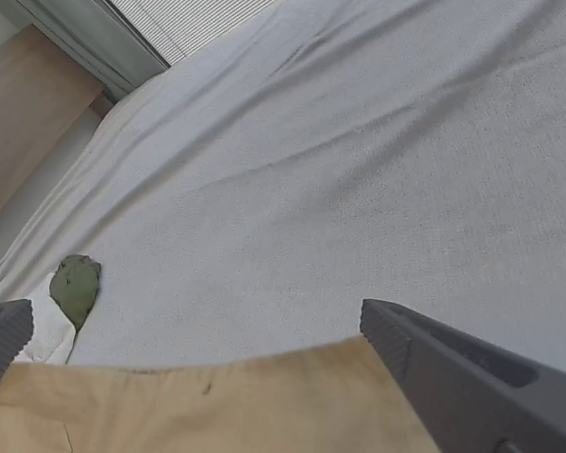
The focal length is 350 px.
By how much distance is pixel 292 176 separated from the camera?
0.335 metres

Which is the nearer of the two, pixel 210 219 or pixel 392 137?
pixel 392 137

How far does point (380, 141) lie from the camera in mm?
291

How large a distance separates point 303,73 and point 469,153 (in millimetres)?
273

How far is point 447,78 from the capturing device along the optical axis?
0.280 meters

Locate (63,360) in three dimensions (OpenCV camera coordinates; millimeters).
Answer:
(-236, 166, 356)

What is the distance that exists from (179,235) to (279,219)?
5.36 inches

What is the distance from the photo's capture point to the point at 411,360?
0.088 metres

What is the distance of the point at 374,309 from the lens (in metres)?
0.107

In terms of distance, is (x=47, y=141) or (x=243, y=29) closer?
(x=243, y=29)

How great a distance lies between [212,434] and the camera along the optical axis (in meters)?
0.213

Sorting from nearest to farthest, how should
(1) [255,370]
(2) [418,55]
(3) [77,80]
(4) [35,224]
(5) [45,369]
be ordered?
(1) [255,370]
(5) [45,369]
(2) [418,55]
(4) [35,224]
(3) [77,80]

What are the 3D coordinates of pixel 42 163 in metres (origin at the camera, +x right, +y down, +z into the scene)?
(-0.787, -0.173, 0.985)

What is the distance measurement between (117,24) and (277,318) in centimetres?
115.9

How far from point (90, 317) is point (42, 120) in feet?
2.998

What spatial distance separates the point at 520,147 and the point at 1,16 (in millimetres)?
1547

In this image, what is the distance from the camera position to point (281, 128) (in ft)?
1.293

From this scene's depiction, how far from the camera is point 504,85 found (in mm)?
240

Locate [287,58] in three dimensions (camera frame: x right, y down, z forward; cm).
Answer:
(1.4, -25.2, 50.7)

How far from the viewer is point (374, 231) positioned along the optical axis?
25.0 cm

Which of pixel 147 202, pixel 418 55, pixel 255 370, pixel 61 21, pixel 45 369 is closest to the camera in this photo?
pixel 255 370

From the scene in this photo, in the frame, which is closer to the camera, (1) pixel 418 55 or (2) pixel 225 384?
(2) pixel 225 384

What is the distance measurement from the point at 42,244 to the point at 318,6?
73.2 centimetres
